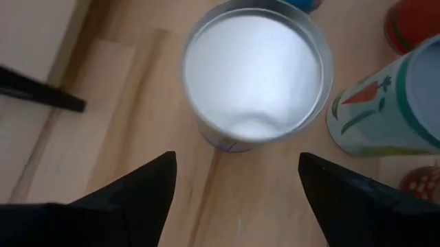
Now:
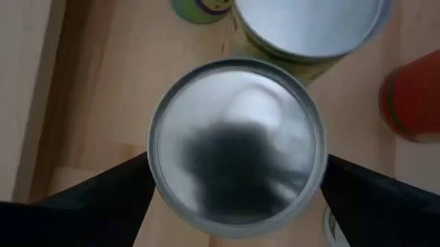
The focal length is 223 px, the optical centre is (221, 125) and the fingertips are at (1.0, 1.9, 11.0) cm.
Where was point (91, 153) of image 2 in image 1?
[128, 31]
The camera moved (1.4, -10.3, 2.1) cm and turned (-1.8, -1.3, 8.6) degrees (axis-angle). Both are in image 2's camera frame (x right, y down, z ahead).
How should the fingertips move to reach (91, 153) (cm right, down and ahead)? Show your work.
In image 1: (128, 31)
Lens distortion: small
Corrected for the turn = (128, 31) rotated by (1.8, 1.3, -8.6) degrees = (119, 38)
Parallax in y = 38 - 153 = -115 px
Pixels from centre = 38 - 125 = -87 px
Depth = (focal length * move down - pixels from centre * move ahead) / parallax = (223 * (-10.3) - (-87) * 2.1) / (-115) = (-2296.9 - (-182.7)) / (-115) = -2114.2 / (-115) = 18.4 cm
Right of the camera = (x - centre x) * depth / focal length = (91 - 221) * 18.4 / 223 = -10.7 cm
Down from the camera = (y - centre y) * depth / focal length = (153 - 125) * 18.4 / 223 = 2.3 cm
From the fingertips = (right, down, depth) - fingertips = (-10.7, 2.3, 18.4) - (1.0, 1.9, 11.0) = (-11.7, 0.4, 7.4) cm
If I closed now, would that point be between the fingertips? no
